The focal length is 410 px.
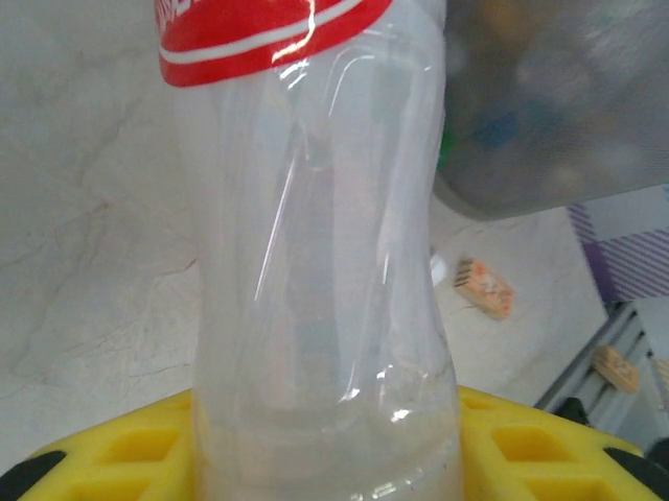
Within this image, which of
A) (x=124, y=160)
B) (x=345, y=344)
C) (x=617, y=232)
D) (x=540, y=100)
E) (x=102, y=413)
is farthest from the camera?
(x=617, y=232)

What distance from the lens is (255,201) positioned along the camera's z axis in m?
0.065

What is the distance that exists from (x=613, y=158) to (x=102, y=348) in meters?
0.311

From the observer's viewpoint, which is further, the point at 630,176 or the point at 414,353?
the point at 630,176

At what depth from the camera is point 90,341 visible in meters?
0.200

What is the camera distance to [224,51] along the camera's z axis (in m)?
0.065

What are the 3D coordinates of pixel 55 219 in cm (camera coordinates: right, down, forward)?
(-13.5, -1.6, 20.2)

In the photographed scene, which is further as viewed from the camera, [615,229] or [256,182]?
[615,229]

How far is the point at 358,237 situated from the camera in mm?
64

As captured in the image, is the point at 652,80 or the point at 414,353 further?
the point at 652,80

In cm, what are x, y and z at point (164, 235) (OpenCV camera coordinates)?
(-9.2, -0.9, 22.9)

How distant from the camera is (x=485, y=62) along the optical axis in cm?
27.4

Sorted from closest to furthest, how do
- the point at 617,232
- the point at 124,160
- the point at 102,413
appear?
the point at 102,413 < the point at 124,160 < the point at 617,232

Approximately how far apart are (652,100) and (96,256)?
0.301 meters

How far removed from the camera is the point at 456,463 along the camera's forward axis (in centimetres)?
6.1

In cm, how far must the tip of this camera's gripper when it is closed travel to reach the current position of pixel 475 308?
30.0

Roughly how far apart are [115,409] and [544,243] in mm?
432

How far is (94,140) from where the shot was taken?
21.8cm

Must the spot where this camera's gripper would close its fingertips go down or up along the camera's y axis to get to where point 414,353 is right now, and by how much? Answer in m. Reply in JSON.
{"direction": "up", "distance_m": 0.019}

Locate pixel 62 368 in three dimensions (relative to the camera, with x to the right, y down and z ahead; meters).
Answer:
(-0.126, 0.055, 0.192)

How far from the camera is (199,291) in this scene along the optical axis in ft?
0.767

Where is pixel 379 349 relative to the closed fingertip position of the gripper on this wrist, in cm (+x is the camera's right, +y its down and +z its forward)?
(0.7, -2.0, -3.0)

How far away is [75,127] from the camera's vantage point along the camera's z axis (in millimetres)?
215

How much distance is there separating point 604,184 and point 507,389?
0.194 metres

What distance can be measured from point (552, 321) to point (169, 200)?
39.3cm

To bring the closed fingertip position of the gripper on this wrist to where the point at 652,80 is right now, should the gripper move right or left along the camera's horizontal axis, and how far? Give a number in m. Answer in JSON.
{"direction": "right", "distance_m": 0.166}

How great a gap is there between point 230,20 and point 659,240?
0.610m
